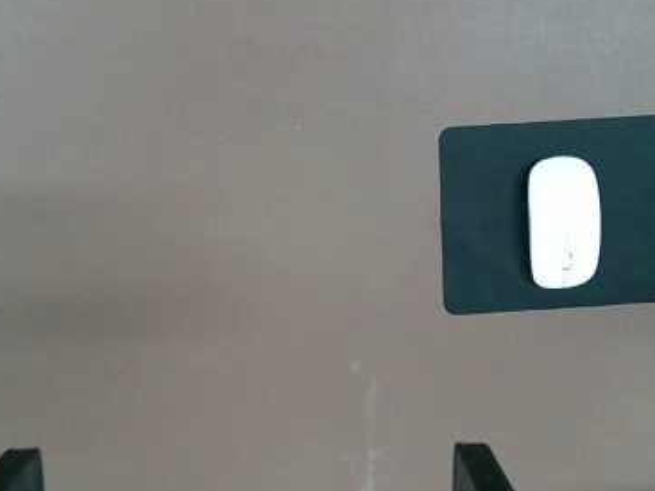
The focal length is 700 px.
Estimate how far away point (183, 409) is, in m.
0.61
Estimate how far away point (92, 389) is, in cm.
61.2
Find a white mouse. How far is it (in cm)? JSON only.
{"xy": [562, 183], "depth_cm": 56.8}
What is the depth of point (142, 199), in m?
0.58
